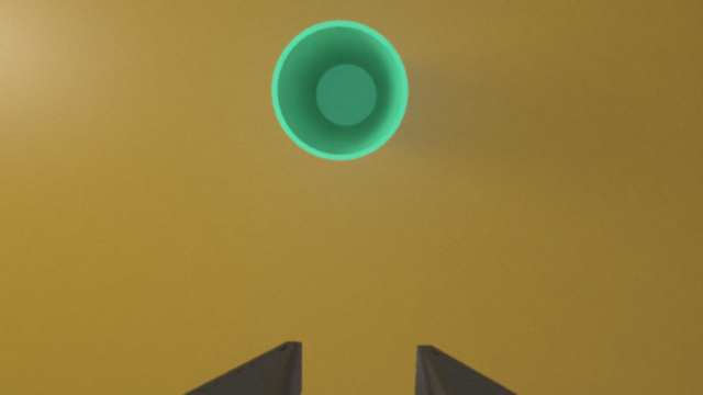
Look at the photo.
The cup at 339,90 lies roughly 27.9 centimetres from the fingertips.
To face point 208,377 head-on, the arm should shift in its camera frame down.
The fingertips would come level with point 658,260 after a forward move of 27.3 centimetres.
